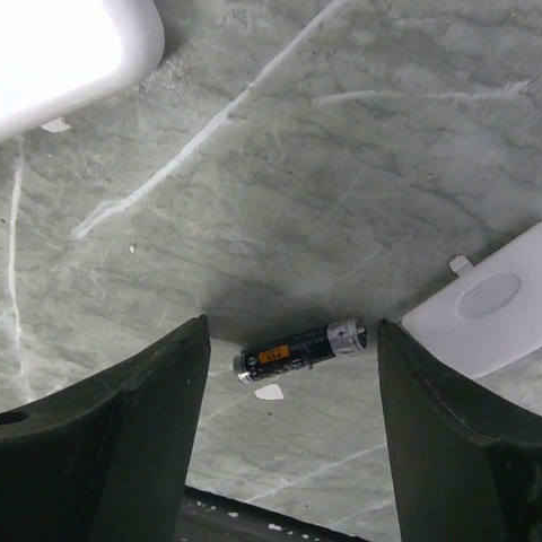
From the fingertips, the distance to the battery at 267,360 comes to 1.2 cm.
